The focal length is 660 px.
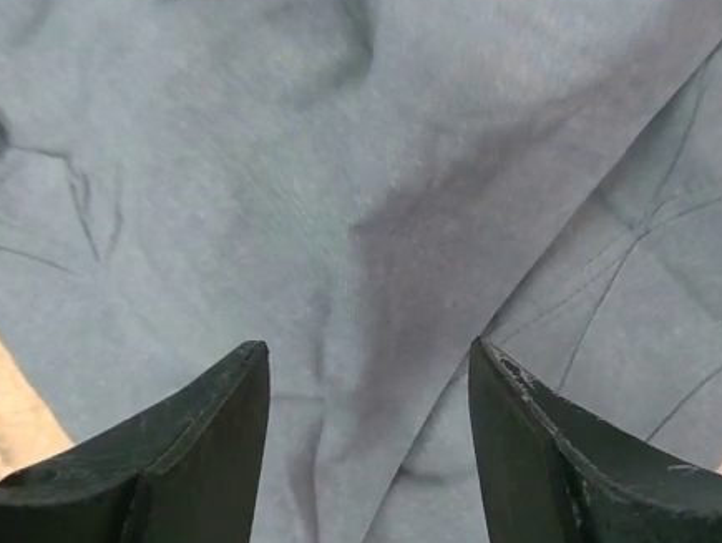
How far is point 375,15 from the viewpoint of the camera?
20.3 cm

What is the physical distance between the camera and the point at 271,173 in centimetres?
23.3

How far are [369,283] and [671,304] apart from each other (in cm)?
10.4

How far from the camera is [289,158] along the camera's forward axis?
0.230m

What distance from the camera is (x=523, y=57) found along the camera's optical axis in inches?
7.48

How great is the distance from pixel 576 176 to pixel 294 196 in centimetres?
9.6

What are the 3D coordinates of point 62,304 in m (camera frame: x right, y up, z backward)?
(-0.119, -0.013, -0.261)

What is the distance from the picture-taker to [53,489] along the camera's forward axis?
0.213 ft

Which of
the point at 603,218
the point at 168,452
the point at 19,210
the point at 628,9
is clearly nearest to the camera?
the point at 168,452

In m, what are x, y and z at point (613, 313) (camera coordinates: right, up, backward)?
(0.089, -0.015, -0.228)

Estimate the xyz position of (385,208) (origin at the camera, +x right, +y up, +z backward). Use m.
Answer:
(0.008, 0.019, -0.199)

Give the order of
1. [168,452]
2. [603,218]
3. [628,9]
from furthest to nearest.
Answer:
[603,218] → [628,9] → [168,452]

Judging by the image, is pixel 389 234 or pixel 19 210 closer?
pixel 389 234

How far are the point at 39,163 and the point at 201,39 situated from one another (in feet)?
0.278

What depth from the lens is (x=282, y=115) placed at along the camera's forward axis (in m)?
0.229

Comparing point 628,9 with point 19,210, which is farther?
point 19,210

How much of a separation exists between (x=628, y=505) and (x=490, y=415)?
60 mm

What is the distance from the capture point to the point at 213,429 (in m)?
0.096

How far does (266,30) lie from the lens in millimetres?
224

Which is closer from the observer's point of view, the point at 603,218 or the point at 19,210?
the point at 603,218

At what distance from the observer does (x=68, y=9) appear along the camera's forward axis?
0.810 ft

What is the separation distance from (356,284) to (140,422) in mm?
117

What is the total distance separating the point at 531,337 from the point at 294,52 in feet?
0.429
